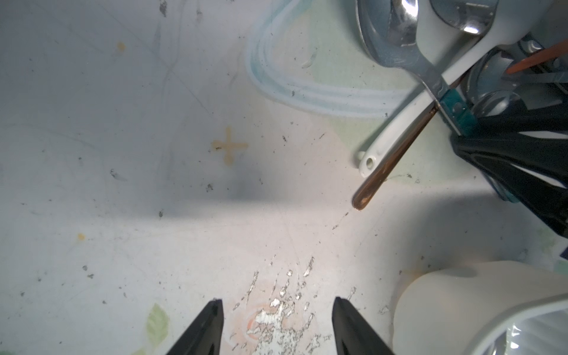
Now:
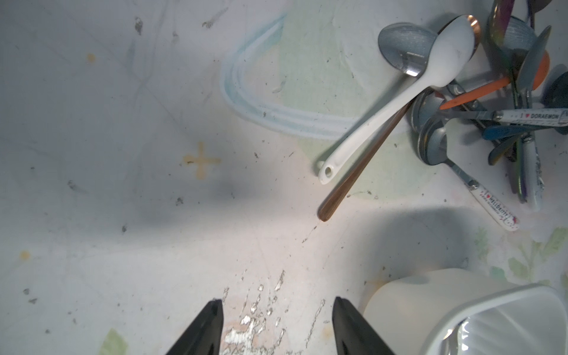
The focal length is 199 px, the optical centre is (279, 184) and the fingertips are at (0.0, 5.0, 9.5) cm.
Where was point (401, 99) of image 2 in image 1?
[458, 67]
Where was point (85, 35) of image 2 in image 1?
[114, 23]
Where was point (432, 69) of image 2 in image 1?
[501, 22]
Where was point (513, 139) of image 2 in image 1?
out of view
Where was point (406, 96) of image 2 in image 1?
[466, 62]
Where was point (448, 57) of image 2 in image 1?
[521, 4]
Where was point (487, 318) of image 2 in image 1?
[551, 320]
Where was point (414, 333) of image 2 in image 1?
[457, 332]
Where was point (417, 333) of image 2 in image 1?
[461, 331]
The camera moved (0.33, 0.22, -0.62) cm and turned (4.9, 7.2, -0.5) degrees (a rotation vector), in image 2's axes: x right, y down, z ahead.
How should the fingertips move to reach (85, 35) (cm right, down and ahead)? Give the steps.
In image 1: (114, 23)
Lens distortion: small
Without the rotation = (114, 23) rotated by (-4.9, -7.2, 0.5) degrees = (82, 31)
Disparity in y = 31 - 35 = -4 px, too small to triangulate
Depth by eye ≈ 11.7 cm
Right of the camera ≈ -11.4 cm
Down from the camera ≈ -8.3 cm
Offset = (right, down, depth) - fingertips = (-11.4, -8.3, 11.7) - (0.0, 5.0, 9.5) = (-11.4, -13.3, 2.2) cm
Between the fingers? no
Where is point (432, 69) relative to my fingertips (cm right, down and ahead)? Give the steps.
In image 1: (501, 22)
Lens distortion: small
Without the rotation = (501, 22) rotated by (-4.9, -7.2, 0.5) degrees = (443, 66)
Disparity in x = 443 - 432 = 11 px
Pixels from centre = 443 - 279 = 164 px
Depth = (focal length * move right - pixels from centre * move ahead) / disparity = (199 * 0.33 - 164 * (-0.62)) / 11 = (65.67 - (-101.68)) / 11 = 167.35 / 11 = 15.2 cm
Right of the camera ≈ 11.7 cm
Down from the camera ≈ -8.3 cm
Offset = (right, down, depth) - fingertips = (11.7, -8.3, 15.2) - (0.0, 5.0, 9.5) = (11.7, -13.3, 5.7) cm
Between the fingers? no
